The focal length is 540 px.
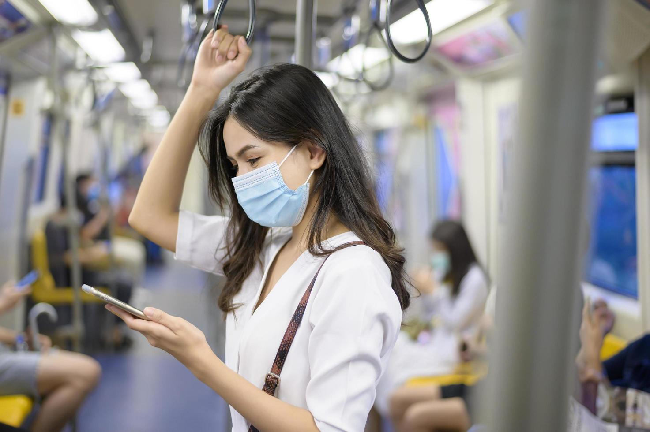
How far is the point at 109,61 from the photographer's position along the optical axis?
423cm

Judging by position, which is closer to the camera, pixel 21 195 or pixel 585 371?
pixel 585 371

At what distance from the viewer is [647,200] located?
8.11 feet

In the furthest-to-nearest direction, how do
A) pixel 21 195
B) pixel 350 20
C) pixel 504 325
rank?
1. pixel 21 195
2. pixel 350 20
3. pixel 504 325

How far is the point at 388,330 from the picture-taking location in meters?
1.06

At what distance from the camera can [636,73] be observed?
95.8 inches

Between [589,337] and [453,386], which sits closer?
[589,337]

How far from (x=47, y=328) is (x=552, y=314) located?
462 centimetres

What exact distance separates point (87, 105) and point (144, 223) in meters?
5.51

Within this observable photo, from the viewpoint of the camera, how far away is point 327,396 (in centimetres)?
99

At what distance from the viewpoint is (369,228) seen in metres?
1.23

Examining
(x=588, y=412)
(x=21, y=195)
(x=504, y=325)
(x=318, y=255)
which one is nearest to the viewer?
(x=504, y=325)

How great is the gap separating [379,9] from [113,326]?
4.85m

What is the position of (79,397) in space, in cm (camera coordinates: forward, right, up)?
(294, -133, -99)

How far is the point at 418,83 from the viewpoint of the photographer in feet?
17.6

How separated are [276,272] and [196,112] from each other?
466 millimetres

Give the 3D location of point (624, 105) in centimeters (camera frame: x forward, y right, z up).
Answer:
(252, 139, 52)

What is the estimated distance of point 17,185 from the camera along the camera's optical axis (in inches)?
142

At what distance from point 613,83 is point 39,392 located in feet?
10.5

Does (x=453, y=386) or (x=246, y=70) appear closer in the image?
(x=453, y=386)

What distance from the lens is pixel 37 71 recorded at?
362 centimetres

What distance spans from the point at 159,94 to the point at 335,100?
18.5 ft

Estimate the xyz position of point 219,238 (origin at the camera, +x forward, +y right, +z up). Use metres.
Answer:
(1.50, -0.29, -0.06)
